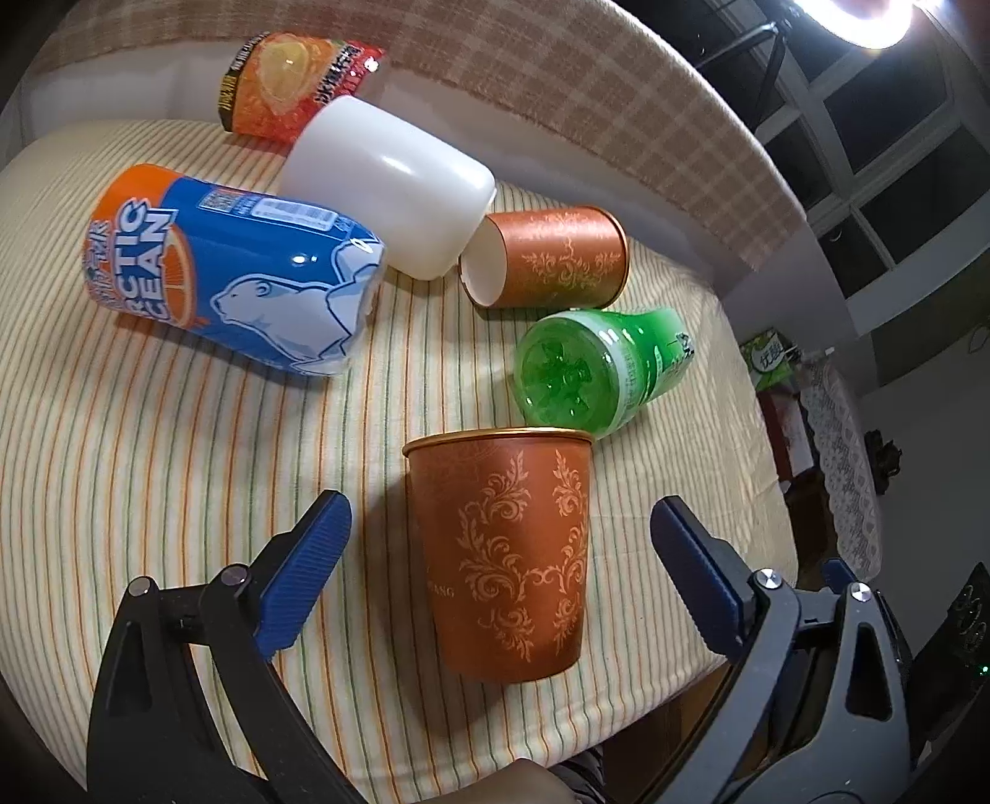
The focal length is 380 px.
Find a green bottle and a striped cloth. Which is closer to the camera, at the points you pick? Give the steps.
Green bottle: at (589, 370), depth ≈ 16.7 cm
Striped cloth: at (245, 442), depth ≈ 12.7 cm
Depths: 12.7 < 16.7
Answer: striped cloth
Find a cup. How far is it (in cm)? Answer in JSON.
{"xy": [500, 501], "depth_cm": 10.8}
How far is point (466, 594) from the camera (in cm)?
10.5
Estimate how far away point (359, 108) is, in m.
0.13
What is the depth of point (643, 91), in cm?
23.0
